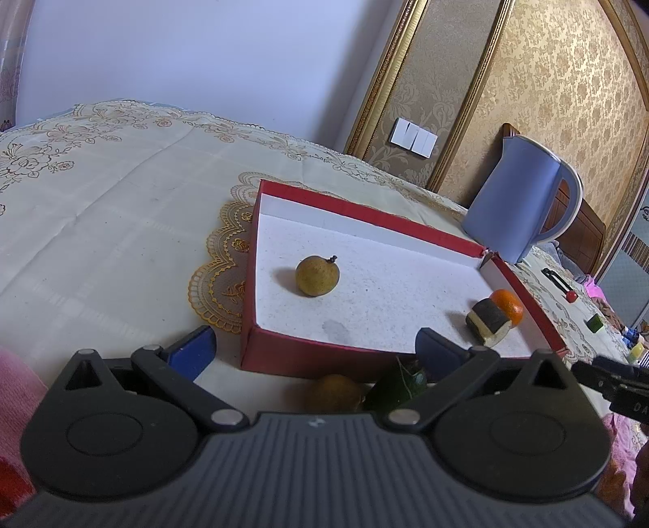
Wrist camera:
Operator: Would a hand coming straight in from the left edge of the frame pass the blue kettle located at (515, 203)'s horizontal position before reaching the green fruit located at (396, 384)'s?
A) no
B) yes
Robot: A
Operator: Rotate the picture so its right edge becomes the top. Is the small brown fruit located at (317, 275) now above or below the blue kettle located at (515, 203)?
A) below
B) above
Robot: A
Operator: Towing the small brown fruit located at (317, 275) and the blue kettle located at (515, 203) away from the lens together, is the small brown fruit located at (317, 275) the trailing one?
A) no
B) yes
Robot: B
